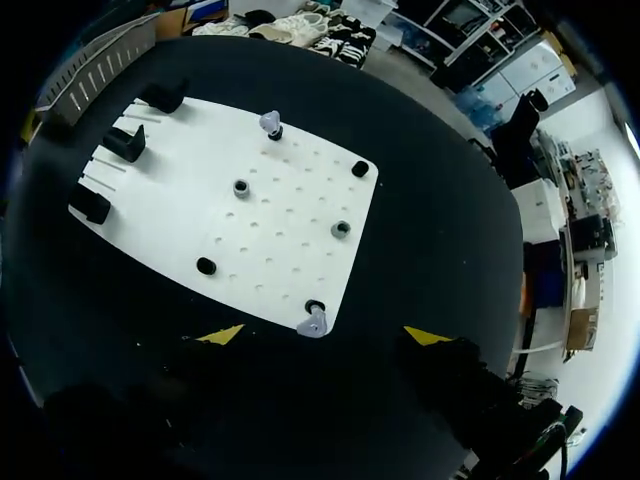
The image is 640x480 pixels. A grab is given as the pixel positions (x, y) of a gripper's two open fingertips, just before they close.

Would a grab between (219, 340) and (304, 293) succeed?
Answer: No

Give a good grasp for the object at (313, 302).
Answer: [[289, 299], [330, 332]]

